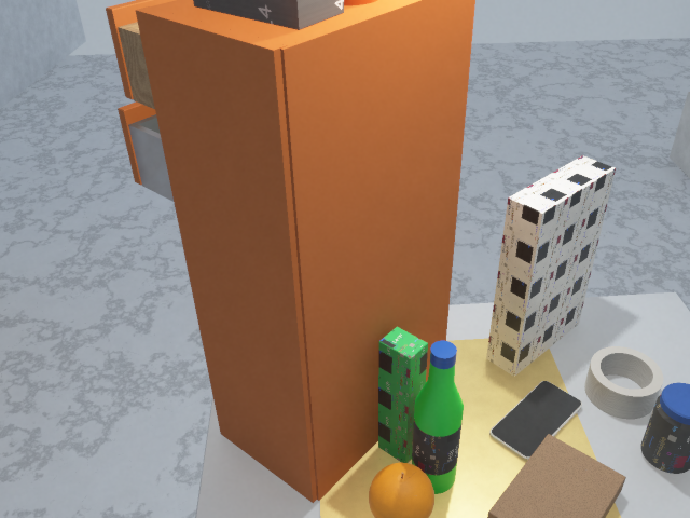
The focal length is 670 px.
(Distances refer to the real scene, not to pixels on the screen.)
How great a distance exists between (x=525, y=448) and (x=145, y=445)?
148.4cm

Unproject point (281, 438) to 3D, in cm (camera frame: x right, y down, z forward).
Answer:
(-7.9, 22.5, 83.8)

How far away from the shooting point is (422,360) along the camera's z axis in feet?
2.69

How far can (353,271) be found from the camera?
28.57 inches

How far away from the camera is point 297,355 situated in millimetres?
718

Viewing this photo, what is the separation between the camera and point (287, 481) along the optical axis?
0.89 metres

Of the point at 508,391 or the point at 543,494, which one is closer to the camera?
the point at 543,494

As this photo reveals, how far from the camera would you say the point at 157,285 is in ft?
8.98

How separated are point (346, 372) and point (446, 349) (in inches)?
4.95

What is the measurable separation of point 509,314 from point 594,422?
0.653ft

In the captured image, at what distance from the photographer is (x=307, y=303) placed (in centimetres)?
68.2

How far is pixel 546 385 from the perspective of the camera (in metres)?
1.01

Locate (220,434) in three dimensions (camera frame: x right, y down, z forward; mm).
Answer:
(-179, 253, 967)

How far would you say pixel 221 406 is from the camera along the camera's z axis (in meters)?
0.92

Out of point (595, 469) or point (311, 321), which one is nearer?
point (311, 321)

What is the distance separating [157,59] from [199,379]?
5.903 ft

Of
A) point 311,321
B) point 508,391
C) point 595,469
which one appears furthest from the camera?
point 508,391

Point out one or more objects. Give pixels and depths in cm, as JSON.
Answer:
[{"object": "bottle", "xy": [438, 420], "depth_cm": 79.0}, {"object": "phone", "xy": [535, 419], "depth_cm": 95.7}, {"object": "box", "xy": [547, 261], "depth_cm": 93.5}]
